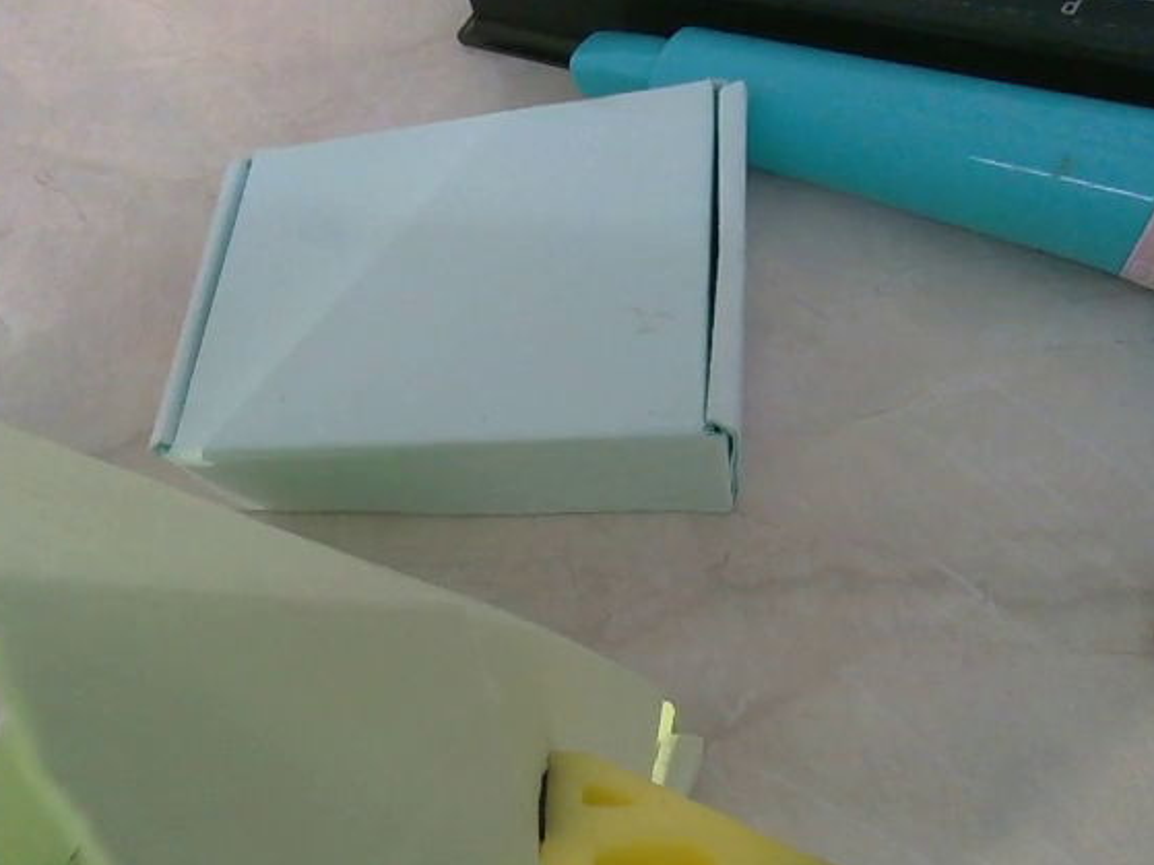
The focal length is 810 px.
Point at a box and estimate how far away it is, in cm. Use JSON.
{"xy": [479, 314], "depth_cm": 20.3}
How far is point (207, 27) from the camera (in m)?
0.362
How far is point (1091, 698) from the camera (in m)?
0.170
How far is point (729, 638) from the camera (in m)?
0.197
